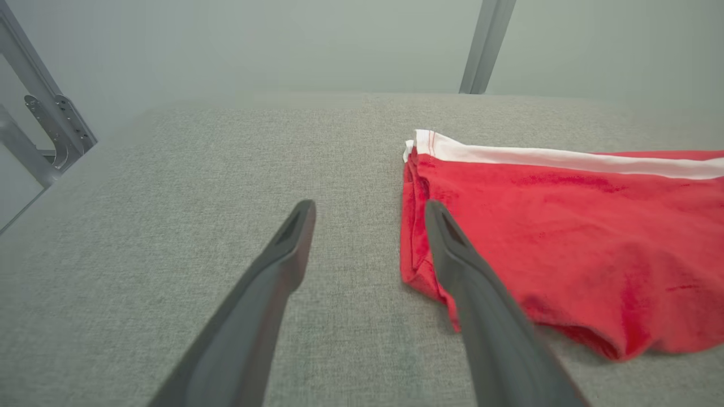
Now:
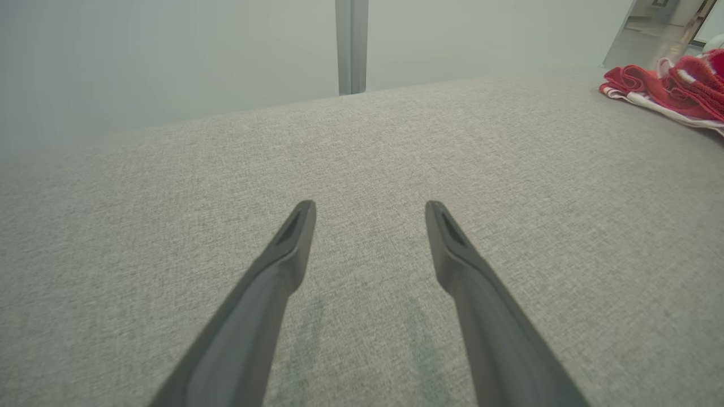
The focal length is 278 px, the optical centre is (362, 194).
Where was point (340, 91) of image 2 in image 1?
[459, 91]
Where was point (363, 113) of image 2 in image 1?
[506, 114]
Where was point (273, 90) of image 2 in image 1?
[402, 77]
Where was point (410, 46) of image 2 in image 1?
[545, 55]
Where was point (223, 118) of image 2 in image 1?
[381, 96]
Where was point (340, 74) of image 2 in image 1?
[467, 72]
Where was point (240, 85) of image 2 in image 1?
[376, 68]
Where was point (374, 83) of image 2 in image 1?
[497, 86]
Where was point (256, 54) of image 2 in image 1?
[398, 43]
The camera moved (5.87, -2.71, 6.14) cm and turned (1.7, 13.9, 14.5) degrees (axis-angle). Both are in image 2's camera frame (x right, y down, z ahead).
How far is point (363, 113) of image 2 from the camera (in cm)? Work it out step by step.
Same point in image 1: (506, 114)
Lens distortion: small
Corrected for the turn = (506, 114) rotated by (-1.7, -13.9, -14.5) degrees = (408, 106)
Shift in x = 408 - 363 = 45 px
Pixels from centre = 408 - 362 = 46 px
Depth = (focal length * move right - pixels from centre * move ahead) / shift = (278 * 5.87 - 46 * 6.14) / 45 = (1631.86 - 282.44) / 45 = 1349.42 / 45 = 30.0 cm
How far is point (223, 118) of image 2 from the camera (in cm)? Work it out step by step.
Same point in image 1: (381, 96)
Lens distortion: small
Corrected for the turn = (381, 96) rotated by (-1.7, -13.9, -14.5) degrees = (289, 110)
Shift in x = 289 - 223 = 66 px
Pixels from centre = 289 - 362 = -73 px
Depth = (focal length * move right - pixels from centre * move ahead) / shift = (278 * 5.87 - (-73) * 6.14) / 66 = (1631.86 - (-448.22)) / 66 = 2080.08 / 66 = 31.5 cm
